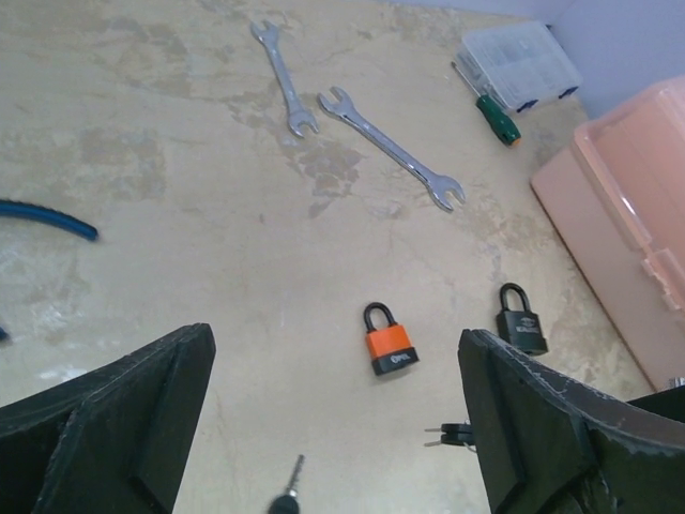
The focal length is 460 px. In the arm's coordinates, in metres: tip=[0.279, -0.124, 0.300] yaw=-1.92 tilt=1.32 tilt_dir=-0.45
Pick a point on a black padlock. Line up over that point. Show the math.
Black padlock: pixel (520, 321)
Spot straight below the gripper: (220, 431)
Error right in the image ≈ 0.320 m
Error up in the image ≈ 0.129 m
Image right, in the arm's axes = (cos(yaw), sin(yaw)) = (cos(-1.92), sin(-1.92)) = (-0.342, -0.940)
Image up, in the arm's axes = (-sin(yaw), cos(yaw)) = (0.940, -0.342)
Move = error right × image right + error up × image up = 0.320 × (-0.342, -0.940) + 0.129 × (0.940, -0.342) = (0.012, -0.345) m
Goal = tip + move = (0.279, -0.124) + (0.012, -0.345) = (0.291, -0.469) m
Distance to move = √(0.012² + (-0.345)²) = 0.345 m
Lined up before moving (within 0.02 m)? 0.345 ≥ 0.02, so no
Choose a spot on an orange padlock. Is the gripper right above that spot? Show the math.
Orange padlock: pixel (391, 341)
Spot straight below the gripper: (220, 431)
Error right in the image ≈ 0.152 m
Error up in the image ≈ 0.088 m
Image right, in the arm's axes = (cos(yaw), sin(yaw)) = (cos(-1.92), sin(-1.92)) = (-0.342, -0.940)
Image up, in the arm's axes = (-sin(yaw), cos(yaw)) = (0.940, -0.342)
Move = error right × image right + error up × image up = 0.152 × (-0.342, -0.940) + 0.088 × (0.940, -0.342) = (0.031, -0.173) m
Goal = tip + move = (0.279, -0.124) + (0.031, -0.173) = (0.310, -0.297) m
Distance to move = √(0.031² + (-0.173)²) = 0.176 m
Lined up (within 0.02 m)? 0.176 ≥ 0.02, so no
